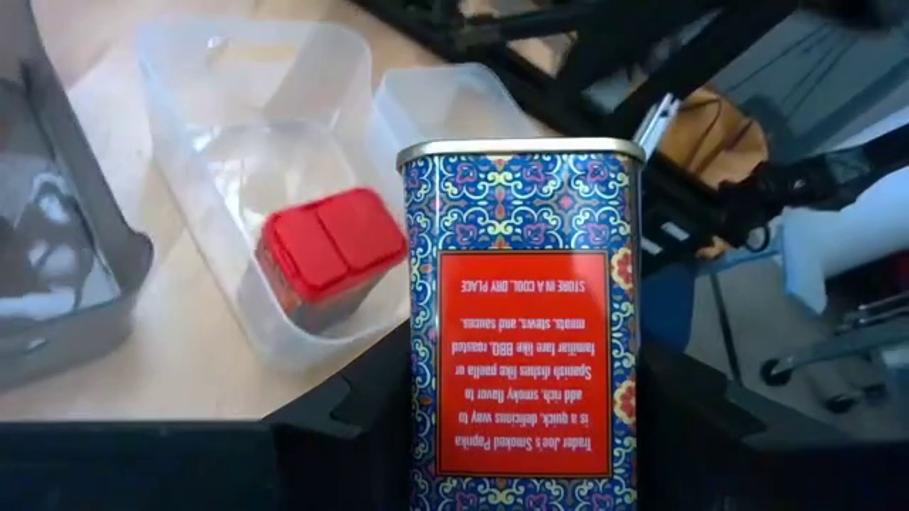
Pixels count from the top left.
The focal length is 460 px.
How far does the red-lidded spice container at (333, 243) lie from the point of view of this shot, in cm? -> 22.6cm
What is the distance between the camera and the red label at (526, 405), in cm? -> 7.7cm
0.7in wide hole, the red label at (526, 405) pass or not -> No
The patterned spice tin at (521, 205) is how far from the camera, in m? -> 0.079m
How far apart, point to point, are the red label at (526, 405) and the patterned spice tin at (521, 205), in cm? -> 3.4cm
